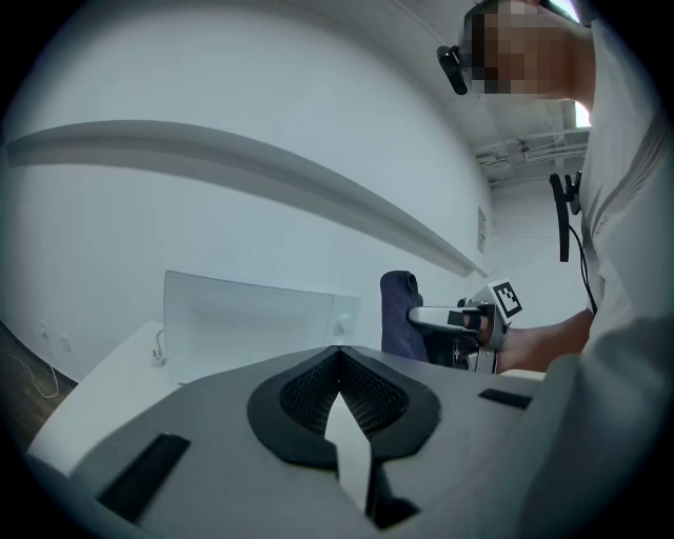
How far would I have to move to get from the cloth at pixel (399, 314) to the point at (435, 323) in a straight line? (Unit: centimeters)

5.1 cm

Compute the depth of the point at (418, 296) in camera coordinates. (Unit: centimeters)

23.1 cm

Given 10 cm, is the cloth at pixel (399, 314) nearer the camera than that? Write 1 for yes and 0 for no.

0

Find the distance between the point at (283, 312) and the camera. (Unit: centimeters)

32.6 cm

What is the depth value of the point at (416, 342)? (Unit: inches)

7.6 in

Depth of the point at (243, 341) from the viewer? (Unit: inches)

11.2 in

